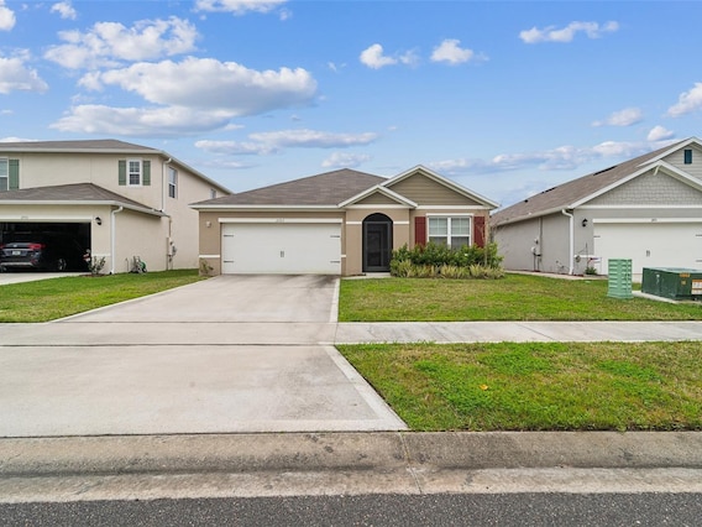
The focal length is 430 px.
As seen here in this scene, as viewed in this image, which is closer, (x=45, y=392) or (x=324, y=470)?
(x=324, y=470)

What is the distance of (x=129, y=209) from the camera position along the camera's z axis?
761 inches

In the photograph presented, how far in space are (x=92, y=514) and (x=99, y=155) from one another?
22825 mm

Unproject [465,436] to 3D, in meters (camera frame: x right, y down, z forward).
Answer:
(0.90, 1.35, 3.40)

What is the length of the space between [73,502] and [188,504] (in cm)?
73

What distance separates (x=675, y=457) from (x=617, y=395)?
36.1 inches

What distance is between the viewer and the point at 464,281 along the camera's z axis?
14.9 meters

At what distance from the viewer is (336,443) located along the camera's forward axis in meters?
3.38

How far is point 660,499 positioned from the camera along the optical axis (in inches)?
107

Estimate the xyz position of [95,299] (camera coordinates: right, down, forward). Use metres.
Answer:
(-6.20, 0.89, 10.64)

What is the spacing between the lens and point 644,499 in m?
2.73

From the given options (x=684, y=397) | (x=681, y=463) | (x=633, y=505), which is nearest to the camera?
(x=633, y=505)

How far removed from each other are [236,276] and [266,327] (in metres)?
10.6

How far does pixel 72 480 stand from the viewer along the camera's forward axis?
2991 millimetres

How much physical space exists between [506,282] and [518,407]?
37.5 ft

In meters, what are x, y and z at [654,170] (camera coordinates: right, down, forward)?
(12.55, -3.86, 17.84)

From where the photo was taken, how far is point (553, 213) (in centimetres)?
1935

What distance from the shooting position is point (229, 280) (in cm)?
1619

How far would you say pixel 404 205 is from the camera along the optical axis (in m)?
17.9

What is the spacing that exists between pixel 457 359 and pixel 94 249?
17.9 m

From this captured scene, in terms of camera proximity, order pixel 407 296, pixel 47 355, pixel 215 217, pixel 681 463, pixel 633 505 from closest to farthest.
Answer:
pixel 633 505 < pixel 681 463 < pixel 47 355 < pixel 407 296 < pixel 215 217

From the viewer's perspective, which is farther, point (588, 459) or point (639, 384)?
point (639, 384)

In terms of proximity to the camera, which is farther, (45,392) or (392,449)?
(45,392)
